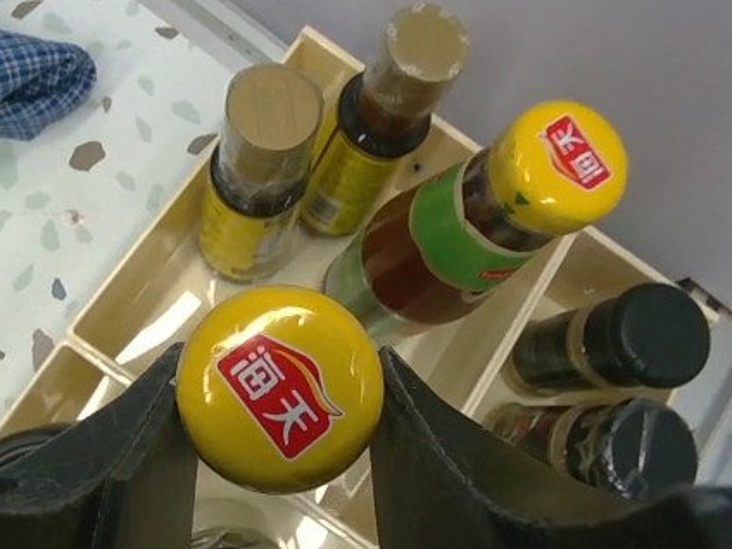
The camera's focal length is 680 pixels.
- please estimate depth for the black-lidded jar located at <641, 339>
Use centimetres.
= 25.2
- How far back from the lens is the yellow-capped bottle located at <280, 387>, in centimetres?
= 11.2
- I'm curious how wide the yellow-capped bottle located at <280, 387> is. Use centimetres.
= 3.5
